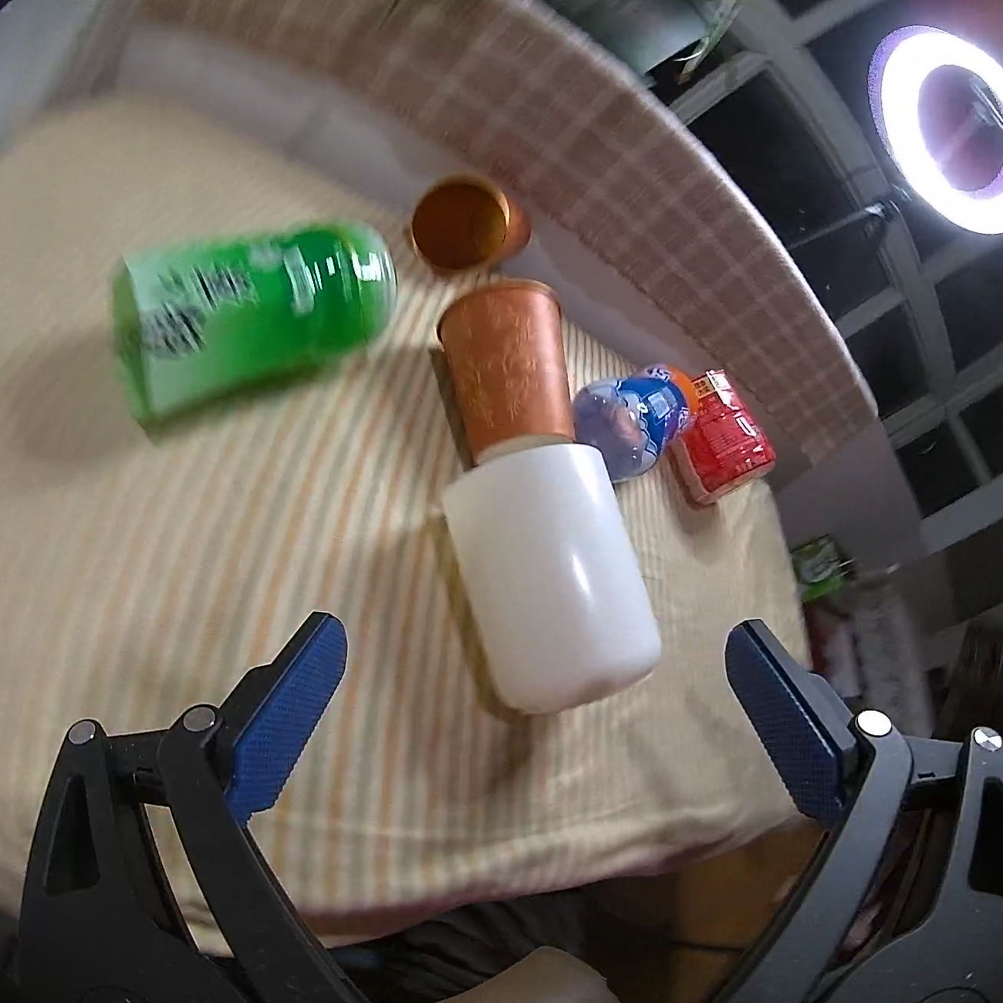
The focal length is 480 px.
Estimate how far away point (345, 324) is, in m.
0.18
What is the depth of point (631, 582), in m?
0.18
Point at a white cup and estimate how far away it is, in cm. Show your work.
Location: (548, 565)
Opposite edges: (516, 453), (588, 701)
Apparent size = √((588 - 516)² + (701 - 453)²) = 258 px
Actual size ≈ 9.8 cm
Depth = focal length × actual size / apparent size = 480 × 9.8 / 258 = 18.2 cm
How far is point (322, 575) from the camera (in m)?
0.17
